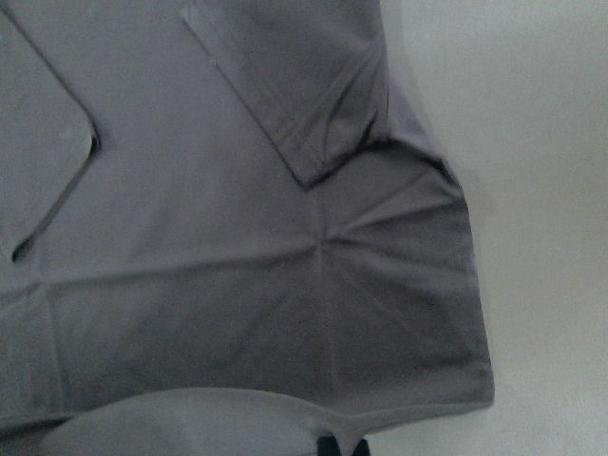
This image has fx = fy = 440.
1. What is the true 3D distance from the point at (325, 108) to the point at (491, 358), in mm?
210 mm.
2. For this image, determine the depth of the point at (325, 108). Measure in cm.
31.9 cm.
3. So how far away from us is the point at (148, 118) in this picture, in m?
0.368 m.
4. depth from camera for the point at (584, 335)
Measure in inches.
11.1 in.
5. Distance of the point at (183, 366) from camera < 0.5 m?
Yes.
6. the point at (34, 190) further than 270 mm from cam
Yes.
